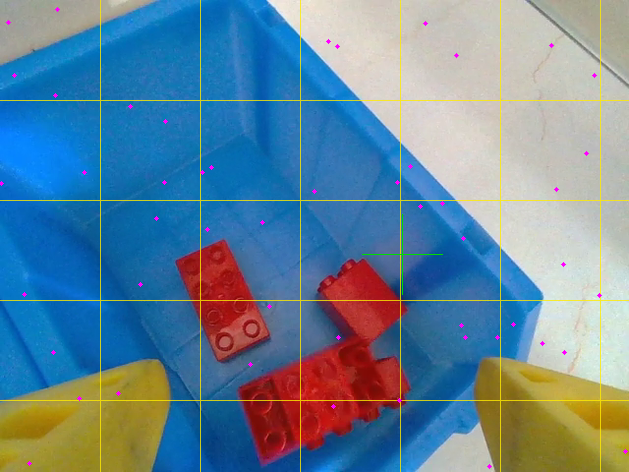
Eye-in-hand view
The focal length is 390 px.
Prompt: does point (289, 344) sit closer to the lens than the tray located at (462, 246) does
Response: no

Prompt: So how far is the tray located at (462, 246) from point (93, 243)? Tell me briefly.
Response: Around 8.4 inches.

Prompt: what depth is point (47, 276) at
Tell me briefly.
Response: Estimated at 5.6 inches.

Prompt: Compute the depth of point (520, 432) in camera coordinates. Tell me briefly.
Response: Approximately 2.9 inches.

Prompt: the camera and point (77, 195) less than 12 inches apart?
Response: yes

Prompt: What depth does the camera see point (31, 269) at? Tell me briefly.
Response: The depth is 5.3 inches.

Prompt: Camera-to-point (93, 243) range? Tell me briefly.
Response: The depth is 9.3 inches.

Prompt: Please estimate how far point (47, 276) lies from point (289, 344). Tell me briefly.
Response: About 5.2 inches apart.

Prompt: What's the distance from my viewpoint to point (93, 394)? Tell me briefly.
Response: The depth is 2.9 inches.

